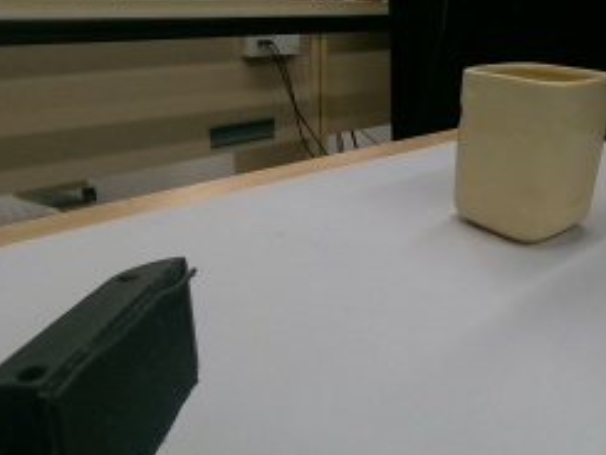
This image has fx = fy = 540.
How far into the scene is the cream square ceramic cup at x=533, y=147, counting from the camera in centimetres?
about 33.0 centimeters

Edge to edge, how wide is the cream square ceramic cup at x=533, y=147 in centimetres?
about 9.4 centimeters

